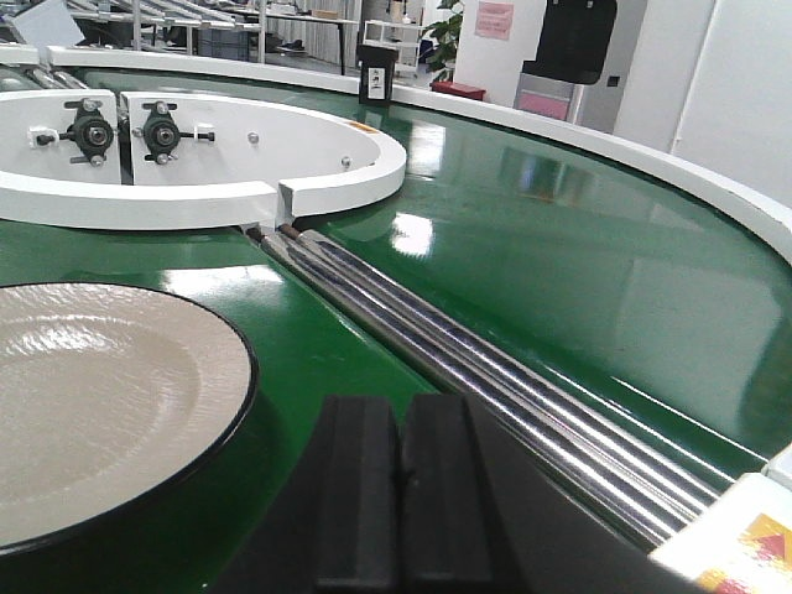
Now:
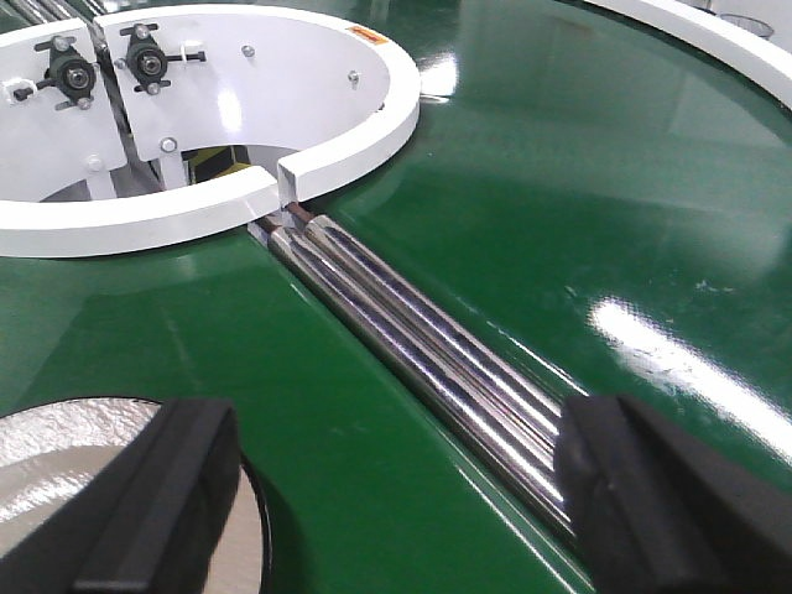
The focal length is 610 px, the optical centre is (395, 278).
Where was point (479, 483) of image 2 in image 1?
hidden
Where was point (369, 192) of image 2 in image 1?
[356, 223]
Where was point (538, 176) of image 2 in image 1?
[507, 229]
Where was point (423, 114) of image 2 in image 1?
[407, 184]
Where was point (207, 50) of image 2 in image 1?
[217, 132]
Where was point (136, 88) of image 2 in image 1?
[147, 156]
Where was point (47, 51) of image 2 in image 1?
[75, 109]
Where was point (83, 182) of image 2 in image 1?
hidden
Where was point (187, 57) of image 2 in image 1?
[198, 135]
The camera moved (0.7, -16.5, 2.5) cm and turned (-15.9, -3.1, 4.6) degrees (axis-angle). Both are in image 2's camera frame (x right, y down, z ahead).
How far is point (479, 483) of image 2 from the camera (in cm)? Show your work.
In image 1: hidden, so can't triangulate
Depth by eye ≈ 38.7 cm
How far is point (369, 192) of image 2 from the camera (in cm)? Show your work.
In image 1: (356, 223)
Lens distortion: small
Corrected for the turn = (356, 223) rotated by (15.9, 3.1, -4.6) degrees = (376, 46)
Parallax in y = 46 − 192 = -146 px
Pixels from centre = 46 − 278 = -232 px
Depth = (focal length × move down − pixels from centre × move ahead) ÷ parallax = (610 × (-16.5) − (-232) × 2.5) ÷ (-146) = (-10065 − (-580)) ÷ (-146) = -9485 ÷ (-146) = 65.0 cm
